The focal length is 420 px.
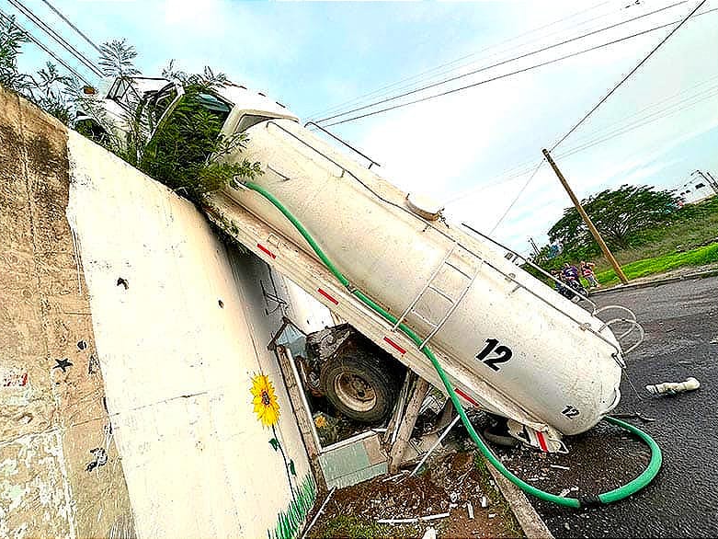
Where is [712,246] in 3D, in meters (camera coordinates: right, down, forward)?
(4.44, -0.30, 5.34)

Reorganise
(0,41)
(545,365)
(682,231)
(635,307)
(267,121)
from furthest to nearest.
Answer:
(635,307) → (682,231) → (267,121) → (545,365) → (0,41)

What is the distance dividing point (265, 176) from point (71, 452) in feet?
9.56

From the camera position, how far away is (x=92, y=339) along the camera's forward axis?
2166 millimetres

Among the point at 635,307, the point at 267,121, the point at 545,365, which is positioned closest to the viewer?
the point at 545,365

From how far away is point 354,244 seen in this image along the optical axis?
390cm

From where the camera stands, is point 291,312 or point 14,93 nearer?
point 14,93

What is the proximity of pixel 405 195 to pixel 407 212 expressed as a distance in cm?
25

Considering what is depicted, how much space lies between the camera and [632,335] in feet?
21.5

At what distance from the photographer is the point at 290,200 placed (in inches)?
161

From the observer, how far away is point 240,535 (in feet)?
8.82

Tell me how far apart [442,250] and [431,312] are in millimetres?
562

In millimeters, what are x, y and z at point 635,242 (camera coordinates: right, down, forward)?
(8472, -832, 12969)

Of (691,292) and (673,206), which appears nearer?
(691,292)

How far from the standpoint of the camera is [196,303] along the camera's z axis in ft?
11.1

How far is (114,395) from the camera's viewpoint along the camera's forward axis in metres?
2.17

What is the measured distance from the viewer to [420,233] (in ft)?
12.6

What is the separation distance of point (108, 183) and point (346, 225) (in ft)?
6.29

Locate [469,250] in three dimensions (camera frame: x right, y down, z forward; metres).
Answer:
(1.00, -0.17, 3.85)

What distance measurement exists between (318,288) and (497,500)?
7.69 ft

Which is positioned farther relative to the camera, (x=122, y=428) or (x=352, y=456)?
(x=352, y=456)

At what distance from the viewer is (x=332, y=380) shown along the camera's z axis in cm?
464

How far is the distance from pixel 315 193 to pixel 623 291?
31.8 feet
